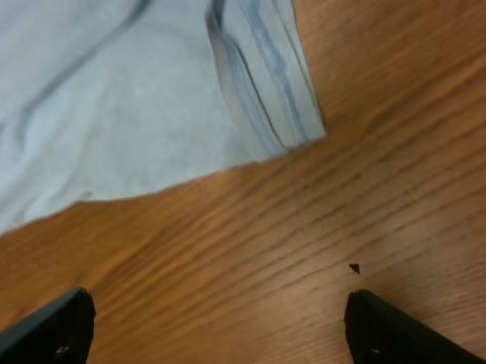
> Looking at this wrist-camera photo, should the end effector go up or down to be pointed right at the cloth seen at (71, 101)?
up
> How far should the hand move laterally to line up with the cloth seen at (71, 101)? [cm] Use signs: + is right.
-9.3
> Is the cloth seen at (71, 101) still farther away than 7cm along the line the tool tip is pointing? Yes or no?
Yes.
